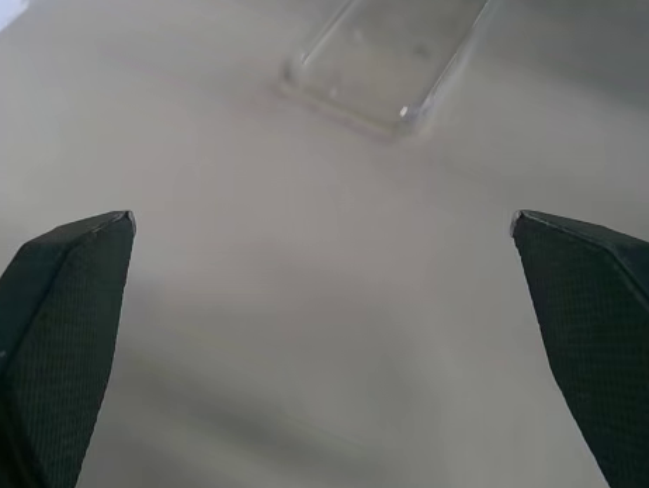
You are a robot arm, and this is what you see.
The camera sees the surface at [613, 272] at a depth of 75mm.
Seen from the camera, the surface at [336, 26] lies at a depth of 232mm.
From where the picture was taken, the surface at [104, 273] is about 85mm away.
The surface at [388, 135] has a depth from the camera of 200mm.
The distance from the surface at [104, 273] to the surface at [280, 428] is 59mm.
From the viewpoint of this photo, the surface at [94, 326] is 79mm away.
The surface at [280, 428] is at a depth of 125mm.
The straight-line distance between the surface at [388, 135] and the surface at [613, 272] is 132mm.
